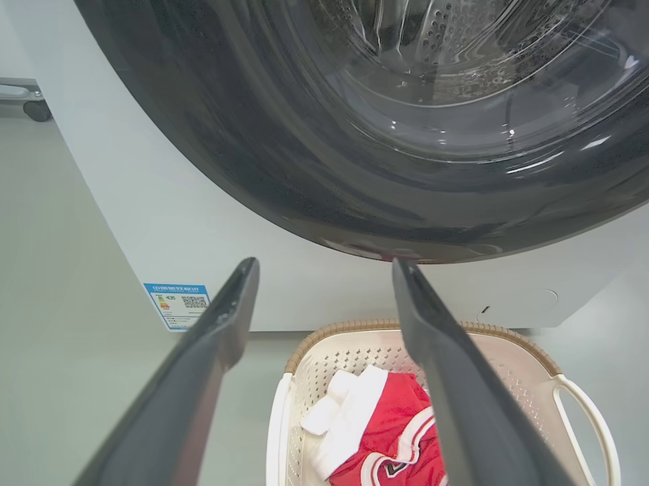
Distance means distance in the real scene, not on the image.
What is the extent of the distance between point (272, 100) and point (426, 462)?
0.357m

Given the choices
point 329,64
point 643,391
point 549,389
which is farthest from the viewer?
point 643,391

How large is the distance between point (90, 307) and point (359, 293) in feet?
1.443

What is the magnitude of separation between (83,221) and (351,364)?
23.93 inches

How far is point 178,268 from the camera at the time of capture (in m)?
0.361

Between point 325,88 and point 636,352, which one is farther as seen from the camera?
point 636,352

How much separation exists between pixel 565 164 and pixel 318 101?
211 millimetres

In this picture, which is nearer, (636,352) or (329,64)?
(329,64)

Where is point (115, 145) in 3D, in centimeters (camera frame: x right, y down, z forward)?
(-16.2, -7.6, 25.4)

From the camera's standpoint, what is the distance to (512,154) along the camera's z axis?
0.269 meters

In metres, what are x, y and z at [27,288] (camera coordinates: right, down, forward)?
(-0.498, 0.076, 0.527)

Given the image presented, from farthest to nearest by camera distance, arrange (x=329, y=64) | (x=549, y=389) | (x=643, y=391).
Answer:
(x=643, y=391)
(x=549, y=389)
(x=329, y=64)

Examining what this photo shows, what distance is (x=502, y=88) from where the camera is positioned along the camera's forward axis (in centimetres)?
26.4

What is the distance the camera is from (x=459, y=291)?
40.3cm

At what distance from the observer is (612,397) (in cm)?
48.7

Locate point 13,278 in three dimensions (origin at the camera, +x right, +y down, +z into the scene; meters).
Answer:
(-0.536, 0.060, 0.539)

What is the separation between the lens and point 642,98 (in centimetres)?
24.7

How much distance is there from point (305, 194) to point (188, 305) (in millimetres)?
251

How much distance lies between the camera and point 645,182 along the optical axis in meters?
0.270

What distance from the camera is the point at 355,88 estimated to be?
0.238m

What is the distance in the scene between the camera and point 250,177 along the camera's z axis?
0.806 feet

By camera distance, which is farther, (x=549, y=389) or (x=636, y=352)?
(x=636, y=352)

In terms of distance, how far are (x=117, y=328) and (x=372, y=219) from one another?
1.468ft
